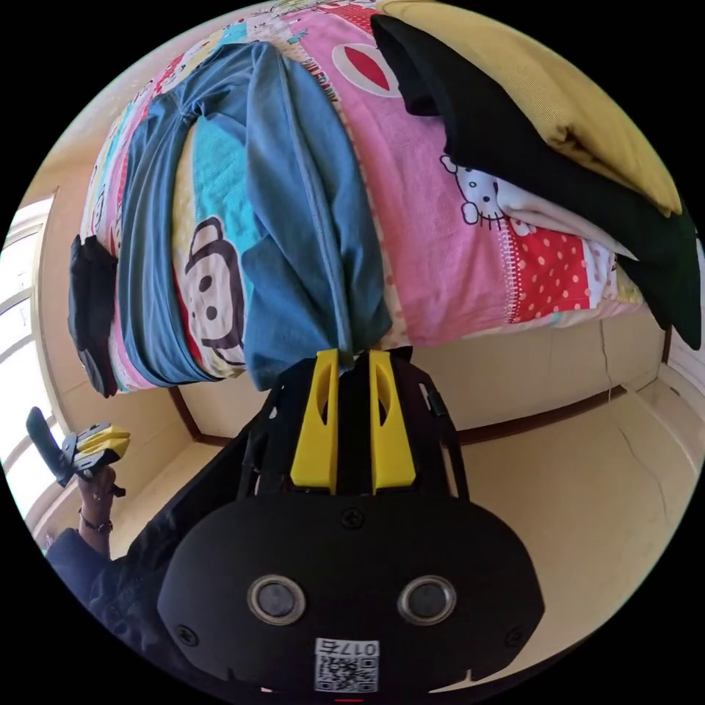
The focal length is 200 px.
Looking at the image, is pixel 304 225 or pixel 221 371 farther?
pixel 221 371

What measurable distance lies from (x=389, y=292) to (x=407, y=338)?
0.049 meters

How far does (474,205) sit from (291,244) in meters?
0.154

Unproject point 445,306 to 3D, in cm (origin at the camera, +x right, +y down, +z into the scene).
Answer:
(7.9, -4.5, 16.1)

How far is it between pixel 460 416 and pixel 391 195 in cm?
91.5

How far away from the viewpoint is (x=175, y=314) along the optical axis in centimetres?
21.8

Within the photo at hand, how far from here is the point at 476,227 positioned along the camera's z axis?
12.7 cm

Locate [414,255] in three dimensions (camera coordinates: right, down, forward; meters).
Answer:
(0.049, -0.083, 0.148)

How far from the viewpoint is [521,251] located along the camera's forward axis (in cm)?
12.5

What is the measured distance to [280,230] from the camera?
0.136m

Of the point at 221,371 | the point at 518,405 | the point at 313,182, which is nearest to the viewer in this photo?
the point at 313,182

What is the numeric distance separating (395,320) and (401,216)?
89 millimetres

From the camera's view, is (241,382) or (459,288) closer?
(459,288)

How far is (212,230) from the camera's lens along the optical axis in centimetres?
18.0

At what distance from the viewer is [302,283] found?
0.152 m

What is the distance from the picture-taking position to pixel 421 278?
15.4cm

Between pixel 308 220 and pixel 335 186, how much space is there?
0.120 ft

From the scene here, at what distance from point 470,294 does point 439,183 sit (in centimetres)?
9.9

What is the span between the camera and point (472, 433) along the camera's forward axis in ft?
2.739

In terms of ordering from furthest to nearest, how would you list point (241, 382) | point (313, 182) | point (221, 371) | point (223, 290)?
point (241, 382)
point (221, 371)
point (223, 290)
point (313, 182)

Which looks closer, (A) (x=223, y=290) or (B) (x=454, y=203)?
(B) (x=454, y=203)

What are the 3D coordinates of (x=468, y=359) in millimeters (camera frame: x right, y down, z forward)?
(452, 4, 727)

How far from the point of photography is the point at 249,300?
18.8cm
